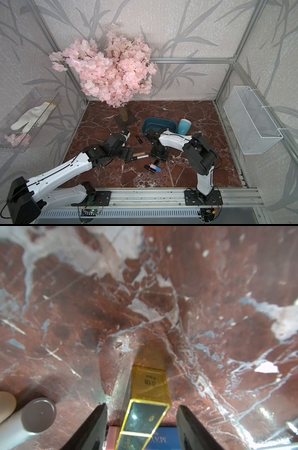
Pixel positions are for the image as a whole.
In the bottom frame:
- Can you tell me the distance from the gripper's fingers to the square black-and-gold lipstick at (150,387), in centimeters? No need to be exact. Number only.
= 3
